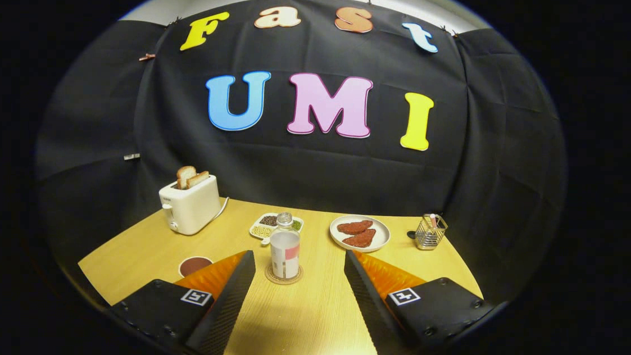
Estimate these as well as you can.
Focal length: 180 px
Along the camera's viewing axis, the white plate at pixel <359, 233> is 0.58 m out.
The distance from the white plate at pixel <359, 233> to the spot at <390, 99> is 0.65 m.
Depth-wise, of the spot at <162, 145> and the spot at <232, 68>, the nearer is the spot at <232, 68>.
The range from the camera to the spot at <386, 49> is 0.61 m.
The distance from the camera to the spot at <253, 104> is 0.71 m.
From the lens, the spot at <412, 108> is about 0.70 m away.
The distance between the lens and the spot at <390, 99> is 0.70 m.
